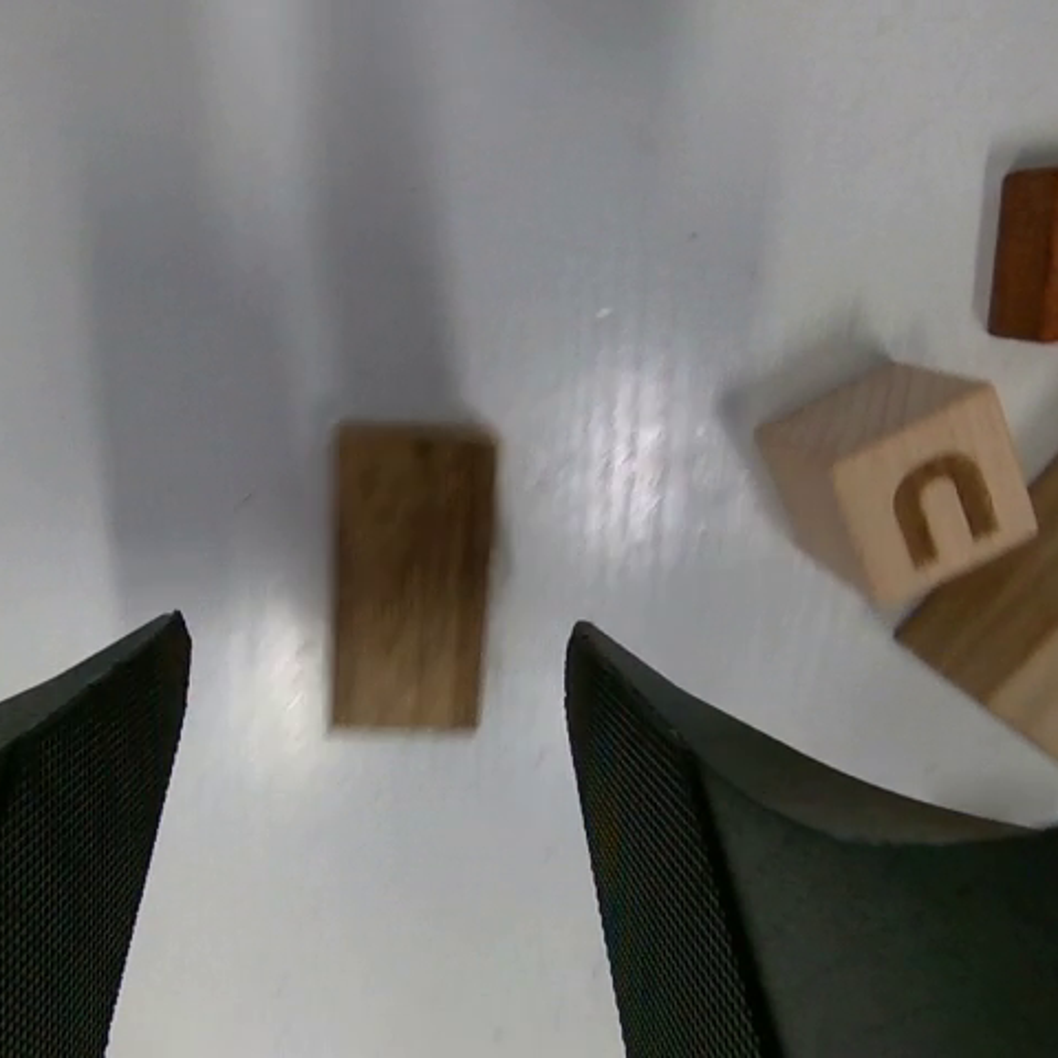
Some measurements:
In reality, the flat brown block at [411, 578] is 2.8 cm wide.
Judging by eye, the reddish block at [1056, 247] is 14.6 cm from the camera.
Measured from the camera, the tan cube is 14.1 cm away.
Judging from the image, the flat brown block at [411, 578] is about 6.0 cm long.
The longer tan block at [1028, 631] lies at a distance from the reddish block at [1056, 247] of about 6.8 cm.
